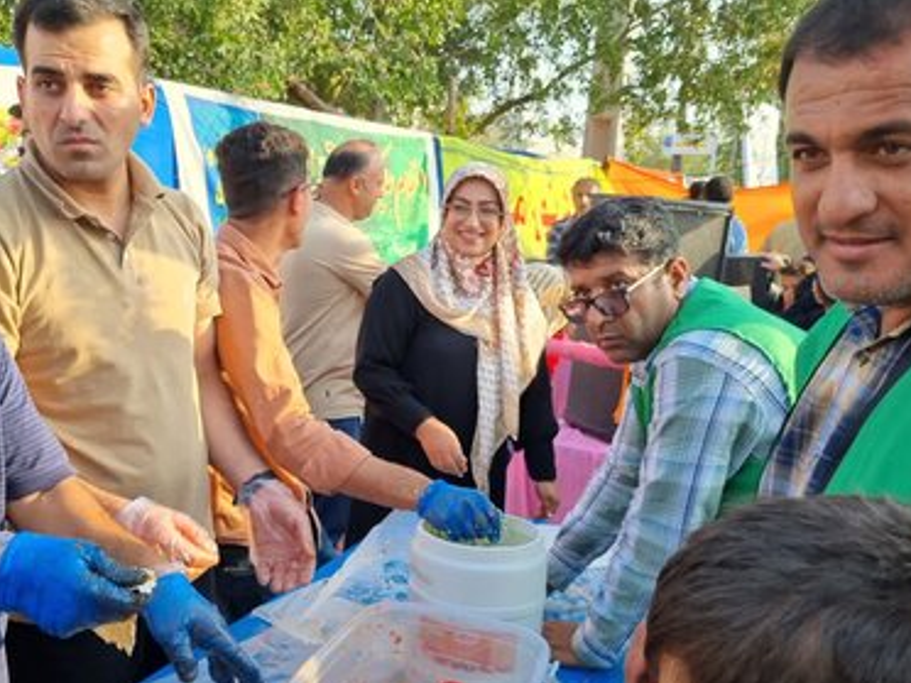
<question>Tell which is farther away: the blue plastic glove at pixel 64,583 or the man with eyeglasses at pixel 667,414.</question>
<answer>man with eyeglasses</answer>
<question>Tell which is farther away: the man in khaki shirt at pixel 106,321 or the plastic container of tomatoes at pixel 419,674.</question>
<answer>man in khaki shirt</answer>
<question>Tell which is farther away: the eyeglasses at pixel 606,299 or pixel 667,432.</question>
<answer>eyeglasses at pixel 606,299</answer>
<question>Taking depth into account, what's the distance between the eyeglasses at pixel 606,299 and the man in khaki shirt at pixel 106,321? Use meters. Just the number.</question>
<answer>0.732</answer>
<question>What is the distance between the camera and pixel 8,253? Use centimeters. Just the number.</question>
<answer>141.4</answer>
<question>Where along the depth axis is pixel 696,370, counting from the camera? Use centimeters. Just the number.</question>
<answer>141.7</answer>
